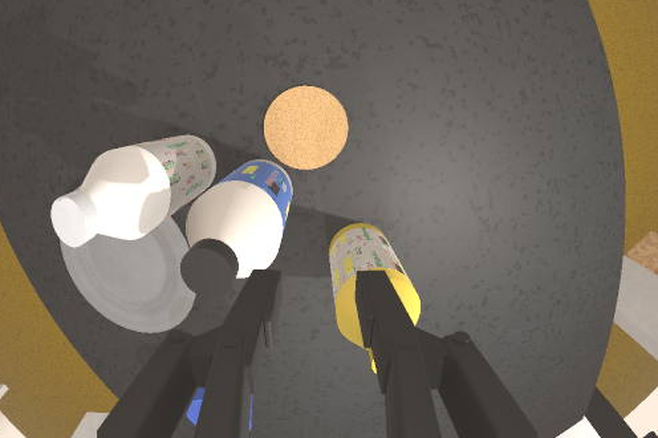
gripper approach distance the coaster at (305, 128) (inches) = 8.3
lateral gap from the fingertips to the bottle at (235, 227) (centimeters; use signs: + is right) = -4.9
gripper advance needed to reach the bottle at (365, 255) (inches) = 5.4
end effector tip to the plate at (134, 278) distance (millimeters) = 346
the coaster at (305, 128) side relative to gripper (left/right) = left
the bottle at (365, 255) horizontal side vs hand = right
